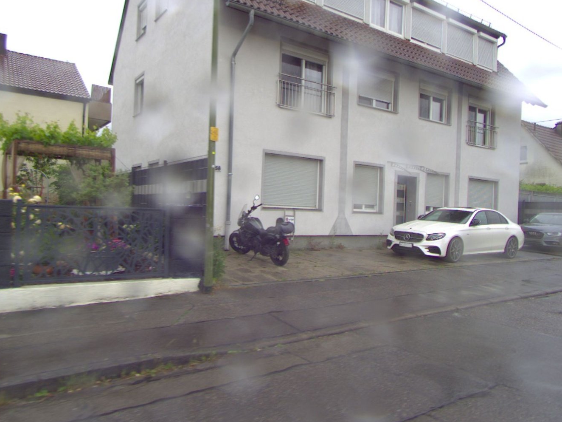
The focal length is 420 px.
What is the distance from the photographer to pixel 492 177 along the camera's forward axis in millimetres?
18991

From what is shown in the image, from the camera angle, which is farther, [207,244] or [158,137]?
[158,137]

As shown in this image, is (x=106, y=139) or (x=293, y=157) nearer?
(x=106, y=139)

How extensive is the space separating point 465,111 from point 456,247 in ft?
26.5

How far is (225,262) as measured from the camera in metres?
8.56

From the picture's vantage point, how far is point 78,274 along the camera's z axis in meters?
5.61

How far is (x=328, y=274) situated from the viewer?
27.8ft

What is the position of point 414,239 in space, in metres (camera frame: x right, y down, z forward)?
(3.57, 0.73, 11.82)

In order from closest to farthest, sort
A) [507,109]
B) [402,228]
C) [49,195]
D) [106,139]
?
[106,139] < [402,228] < [49,195] < [507,109]

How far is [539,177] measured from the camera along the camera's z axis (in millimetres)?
29940

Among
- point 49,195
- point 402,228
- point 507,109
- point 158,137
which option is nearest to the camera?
point 402,228

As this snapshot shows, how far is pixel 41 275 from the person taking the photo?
19.7 ft

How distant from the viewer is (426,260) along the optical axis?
37.5 ft

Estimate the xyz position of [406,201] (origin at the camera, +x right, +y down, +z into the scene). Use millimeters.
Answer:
(4543, -337, 15988)

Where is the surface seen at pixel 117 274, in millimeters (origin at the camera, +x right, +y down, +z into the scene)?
(-2443, 916, 6035)

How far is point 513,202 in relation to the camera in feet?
66.1

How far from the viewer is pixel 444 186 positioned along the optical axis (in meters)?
17.0

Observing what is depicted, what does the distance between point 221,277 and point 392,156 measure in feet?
31.5

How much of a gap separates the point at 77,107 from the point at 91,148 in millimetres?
13490

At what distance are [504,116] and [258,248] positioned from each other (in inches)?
596

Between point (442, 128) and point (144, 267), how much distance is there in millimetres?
13702

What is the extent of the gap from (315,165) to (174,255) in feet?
24.6

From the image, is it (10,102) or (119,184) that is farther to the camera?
(10,102)
